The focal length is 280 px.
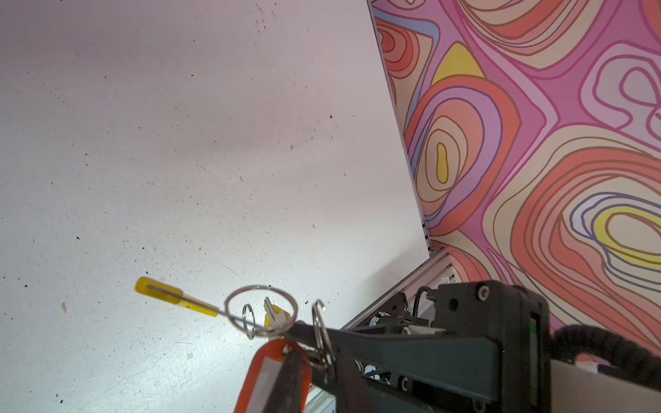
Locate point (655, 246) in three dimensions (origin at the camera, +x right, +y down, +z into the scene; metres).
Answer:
(0.531, 0.062, 0.488)

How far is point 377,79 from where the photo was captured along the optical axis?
0.67 meters

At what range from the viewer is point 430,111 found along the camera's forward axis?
0.70 metres

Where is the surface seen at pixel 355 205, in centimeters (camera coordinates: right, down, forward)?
(5.0, -0.2, 58.1)

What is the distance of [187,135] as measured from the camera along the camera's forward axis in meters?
0.39

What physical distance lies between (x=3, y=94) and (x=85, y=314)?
232 millimetres

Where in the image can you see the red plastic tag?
[249, 406]

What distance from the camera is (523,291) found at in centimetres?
12.5

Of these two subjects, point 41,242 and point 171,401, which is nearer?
point 41,242

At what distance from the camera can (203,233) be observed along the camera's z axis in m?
0.39

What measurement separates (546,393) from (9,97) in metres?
0.48

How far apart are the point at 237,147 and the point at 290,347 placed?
38.0 centimetres

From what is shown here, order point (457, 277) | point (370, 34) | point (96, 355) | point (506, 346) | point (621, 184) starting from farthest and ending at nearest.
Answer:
1. point (457, 277)
2. point (370, 34)
3. point (621, 184)
4. point (96, 355)
5. point (506, 346)

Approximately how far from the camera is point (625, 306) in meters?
0.54

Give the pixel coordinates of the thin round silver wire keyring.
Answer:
[260, 291]

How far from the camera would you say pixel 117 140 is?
1.107 feet

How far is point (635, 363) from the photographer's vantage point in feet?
0.32

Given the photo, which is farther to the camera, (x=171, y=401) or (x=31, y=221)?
(x=171, y=401)

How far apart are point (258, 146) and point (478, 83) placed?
48.0 cm
